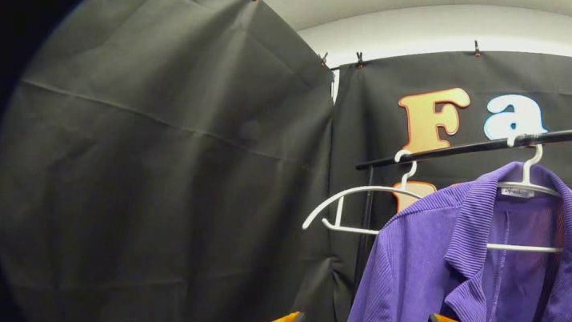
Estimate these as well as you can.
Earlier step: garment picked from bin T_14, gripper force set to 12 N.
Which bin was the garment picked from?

The garment was picked from bin T_14.

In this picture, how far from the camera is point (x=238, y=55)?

Point (x=238, y=55) is at a depth of 0.734 meters.

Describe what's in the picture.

A purple corduroy jacket and an empty white hanger hang on a black rail in front of a dark fabric backdrop with large decorative letters on it.

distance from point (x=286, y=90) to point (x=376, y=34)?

The distance separating point (x=286, y=90) and point (x=376, y=34) is roughly 1.199 meters.

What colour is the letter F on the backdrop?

Orange

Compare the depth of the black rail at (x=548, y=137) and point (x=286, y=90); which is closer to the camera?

Between the black rail at (x=548, y=137) and point (x=286, y=90), the one more in the foreground is the black rail at (x=548, y=137).

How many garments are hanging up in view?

There is one garment hanging up.

